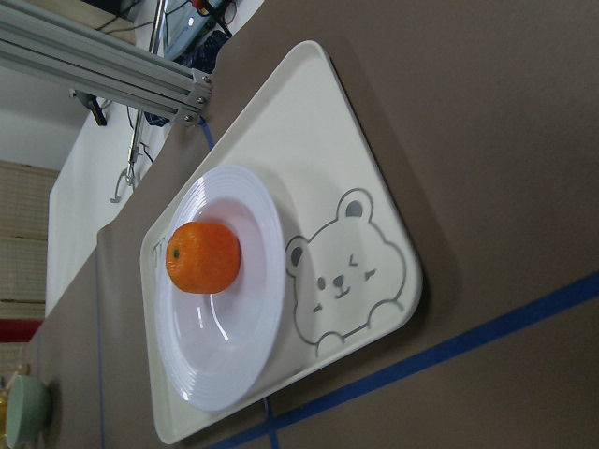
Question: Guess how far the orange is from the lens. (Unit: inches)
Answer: 15.6

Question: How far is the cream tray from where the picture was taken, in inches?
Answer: 14.6

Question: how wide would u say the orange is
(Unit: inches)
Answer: 2.8

